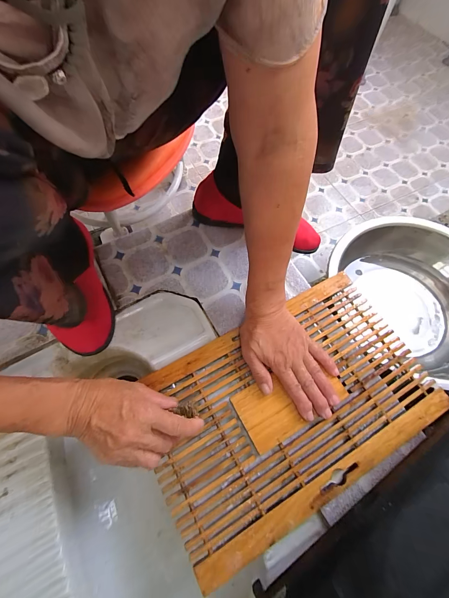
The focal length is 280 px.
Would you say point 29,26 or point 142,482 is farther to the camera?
point 142,482

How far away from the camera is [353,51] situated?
27.9 centimetres

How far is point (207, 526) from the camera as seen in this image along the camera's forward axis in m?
0.326

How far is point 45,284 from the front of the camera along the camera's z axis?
0.256m

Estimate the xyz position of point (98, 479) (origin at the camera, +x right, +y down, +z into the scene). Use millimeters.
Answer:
(-188, 270, 415)

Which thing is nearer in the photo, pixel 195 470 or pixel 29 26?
pixel 29 26

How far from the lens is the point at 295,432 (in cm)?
36.7

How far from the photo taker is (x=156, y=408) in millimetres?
306

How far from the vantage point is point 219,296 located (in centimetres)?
45.9

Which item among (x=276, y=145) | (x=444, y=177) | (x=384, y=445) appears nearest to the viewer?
(x=276, y=145)

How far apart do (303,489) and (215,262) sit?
35.0cm

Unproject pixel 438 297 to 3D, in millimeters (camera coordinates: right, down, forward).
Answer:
(435, -3, 559)

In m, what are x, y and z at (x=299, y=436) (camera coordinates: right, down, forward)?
(0.099, 0.183, 0.367)

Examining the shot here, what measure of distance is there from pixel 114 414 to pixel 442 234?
2.095ft

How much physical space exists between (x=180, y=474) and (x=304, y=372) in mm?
204

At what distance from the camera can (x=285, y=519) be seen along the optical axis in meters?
0.326

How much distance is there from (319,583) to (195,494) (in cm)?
15.3

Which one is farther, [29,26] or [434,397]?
[434,397]

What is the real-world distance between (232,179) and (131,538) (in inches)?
21.78

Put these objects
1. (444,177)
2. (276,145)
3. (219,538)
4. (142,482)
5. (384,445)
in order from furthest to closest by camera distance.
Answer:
(444,177)
(142,482)
(384,445)
(219,538)
(276,145)

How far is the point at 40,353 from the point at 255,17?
1.505 ft

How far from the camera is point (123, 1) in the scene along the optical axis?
6.11 inches

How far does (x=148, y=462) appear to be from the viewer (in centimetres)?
30.5
